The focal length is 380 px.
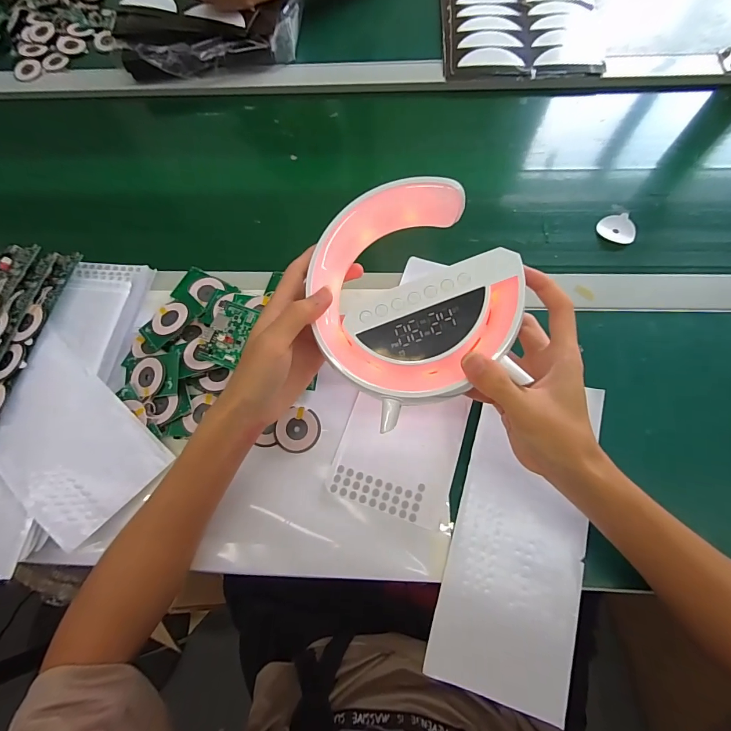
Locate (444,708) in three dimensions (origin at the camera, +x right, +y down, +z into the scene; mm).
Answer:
(80, 348, 380)

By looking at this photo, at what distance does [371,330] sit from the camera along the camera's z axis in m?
0.25

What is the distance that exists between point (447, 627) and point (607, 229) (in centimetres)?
43.1

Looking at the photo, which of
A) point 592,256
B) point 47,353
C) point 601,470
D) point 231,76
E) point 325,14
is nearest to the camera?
point 601,470

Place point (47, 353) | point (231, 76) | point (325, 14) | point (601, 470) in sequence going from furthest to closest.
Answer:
point (325, 14) > point (231, 76) > point (47, 353) > point (601, 470)

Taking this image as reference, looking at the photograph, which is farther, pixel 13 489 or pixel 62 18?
pixel 62 18

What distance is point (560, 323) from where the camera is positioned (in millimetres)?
258

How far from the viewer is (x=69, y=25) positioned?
561 mm

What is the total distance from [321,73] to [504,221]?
35.3cm

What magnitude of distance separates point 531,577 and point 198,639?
99.0cm

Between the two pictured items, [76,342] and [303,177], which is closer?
[76,342]

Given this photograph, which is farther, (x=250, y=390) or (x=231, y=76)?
(x=231, y=76)

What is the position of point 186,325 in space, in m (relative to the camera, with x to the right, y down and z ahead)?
(-0.178, -0.040, 0.373)

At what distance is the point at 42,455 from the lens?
317 millimetres

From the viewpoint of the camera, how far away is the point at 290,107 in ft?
1.97

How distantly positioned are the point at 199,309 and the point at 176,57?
15.14 inches

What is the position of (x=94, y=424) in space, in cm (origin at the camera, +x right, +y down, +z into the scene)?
(-23.7, 5.2, 32.8)

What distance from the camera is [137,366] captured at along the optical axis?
0.35m

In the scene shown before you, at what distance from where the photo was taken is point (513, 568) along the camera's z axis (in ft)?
0.98

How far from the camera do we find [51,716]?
9.05 inches

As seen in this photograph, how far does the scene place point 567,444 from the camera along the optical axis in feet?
0.78

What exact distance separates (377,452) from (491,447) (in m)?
0.10

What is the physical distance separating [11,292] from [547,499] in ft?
1.74
